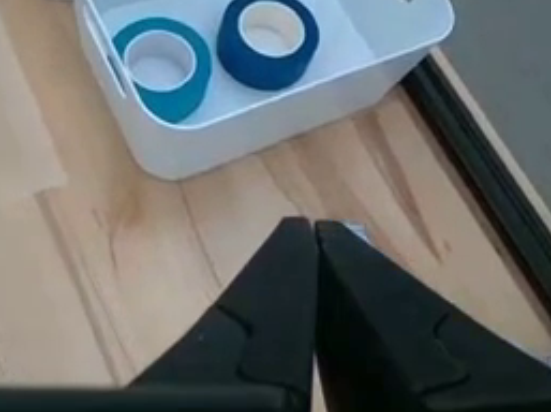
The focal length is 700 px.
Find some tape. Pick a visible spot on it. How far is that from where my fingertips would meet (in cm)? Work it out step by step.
Where the fingertips would meet: pixel (317, 245), depth ≈ 10.9 cm
Tape: pixel (269, 31), depth ≈ 44.1 cm
Ahead = object depth − fingertip depth = 44.1 − 10.9 = 33.2 cm
Right of the fingertips ≈ 0.2 cm
Down from the fingertips ≈ -7.8 cm
Distance = √(ahead² + right² + down²) = √(33.2² + 0.2² + (-7.8)²) = 34.1 cm
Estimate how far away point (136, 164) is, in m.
0.405
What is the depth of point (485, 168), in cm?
43.4
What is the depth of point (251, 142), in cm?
39.9
